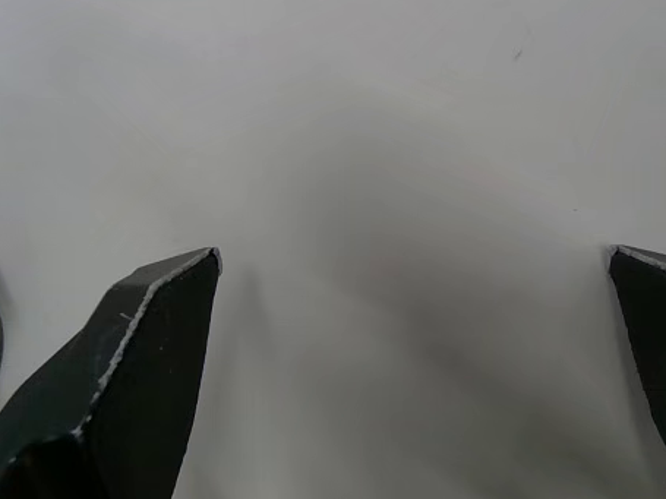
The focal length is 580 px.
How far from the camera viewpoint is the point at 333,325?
0.112 meters

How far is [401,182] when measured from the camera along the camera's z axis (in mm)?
120

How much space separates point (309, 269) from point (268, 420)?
3.1 cm

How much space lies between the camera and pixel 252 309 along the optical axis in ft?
0.396

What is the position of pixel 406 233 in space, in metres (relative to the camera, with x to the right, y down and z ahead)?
(0.015, -0.003, 0.115)

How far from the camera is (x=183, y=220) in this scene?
0.459 feet

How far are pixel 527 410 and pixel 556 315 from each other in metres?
0.017

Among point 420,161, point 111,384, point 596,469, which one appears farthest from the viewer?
point 420,161

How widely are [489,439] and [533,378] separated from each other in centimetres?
1.3

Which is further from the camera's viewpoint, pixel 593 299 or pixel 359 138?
pixel 359 138

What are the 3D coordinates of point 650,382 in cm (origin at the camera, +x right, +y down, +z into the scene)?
(4.6, 2.0, 8.1)

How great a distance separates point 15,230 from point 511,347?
0.454 ft

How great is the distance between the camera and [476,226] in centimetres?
10.9

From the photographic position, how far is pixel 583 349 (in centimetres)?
9.6

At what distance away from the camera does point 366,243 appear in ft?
0.384

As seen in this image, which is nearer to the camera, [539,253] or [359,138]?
[539,253]

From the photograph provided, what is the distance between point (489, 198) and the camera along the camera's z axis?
11.1 cm

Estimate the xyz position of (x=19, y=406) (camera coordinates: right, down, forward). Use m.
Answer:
(-0.032, 0.016, 0.061)

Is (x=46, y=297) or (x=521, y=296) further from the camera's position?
(x=46, y=297)

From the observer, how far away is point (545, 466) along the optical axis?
0.296ft

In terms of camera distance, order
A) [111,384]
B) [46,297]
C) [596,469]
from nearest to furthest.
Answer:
[111,384] < [596,469] < [46,297]

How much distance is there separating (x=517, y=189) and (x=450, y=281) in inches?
0.88

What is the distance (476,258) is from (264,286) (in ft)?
0.145
